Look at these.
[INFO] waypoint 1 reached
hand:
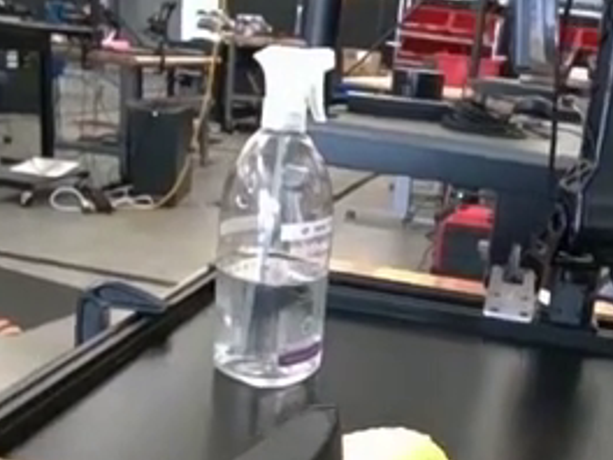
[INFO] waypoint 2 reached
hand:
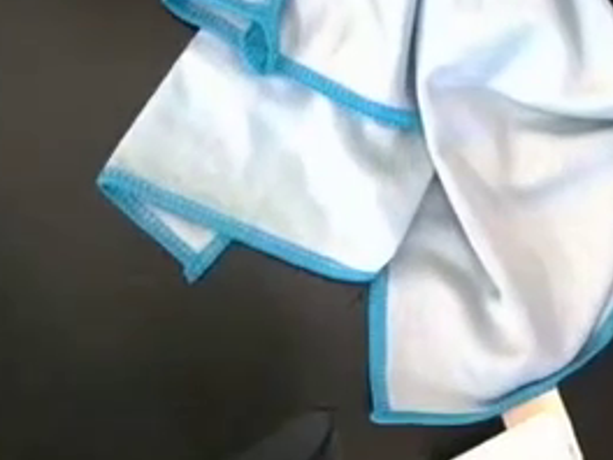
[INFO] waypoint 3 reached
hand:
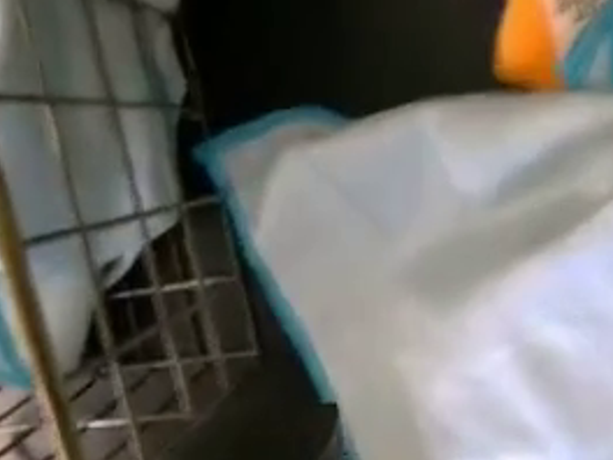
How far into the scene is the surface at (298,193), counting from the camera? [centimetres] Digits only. 25.0
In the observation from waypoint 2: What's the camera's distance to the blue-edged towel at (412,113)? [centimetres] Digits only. 27.3
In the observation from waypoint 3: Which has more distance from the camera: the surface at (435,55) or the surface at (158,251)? surface at (158,251)
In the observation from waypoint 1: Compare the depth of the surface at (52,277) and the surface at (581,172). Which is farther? surface at (52,277)
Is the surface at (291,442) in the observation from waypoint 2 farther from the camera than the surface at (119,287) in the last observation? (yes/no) no
